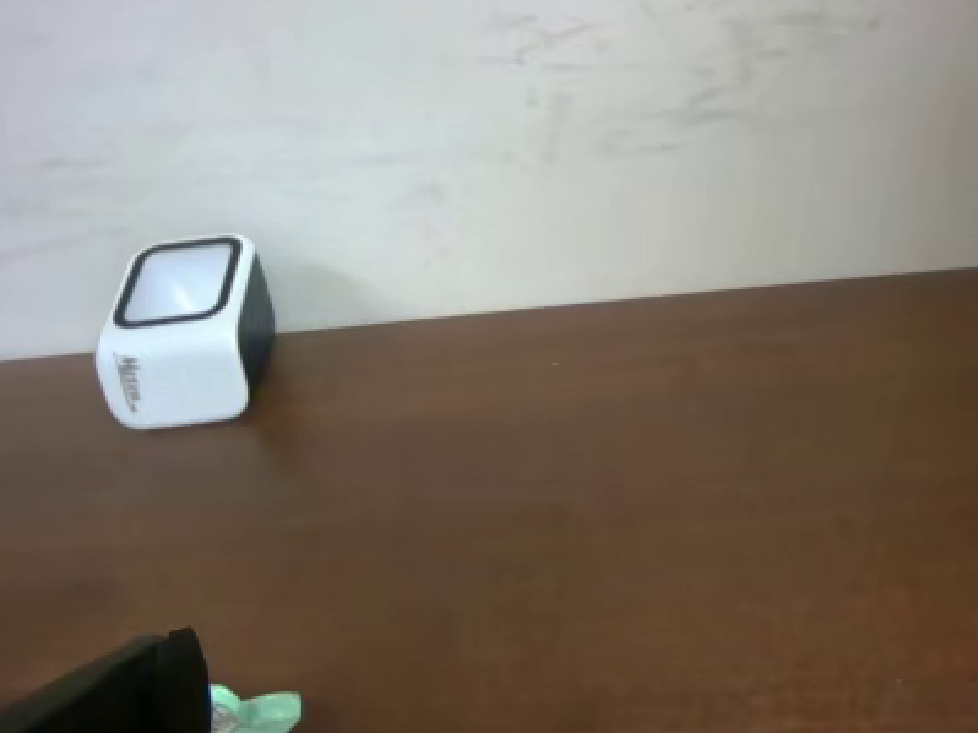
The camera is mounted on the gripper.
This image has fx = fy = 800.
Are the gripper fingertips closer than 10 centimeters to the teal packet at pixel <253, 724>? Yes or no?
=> No.
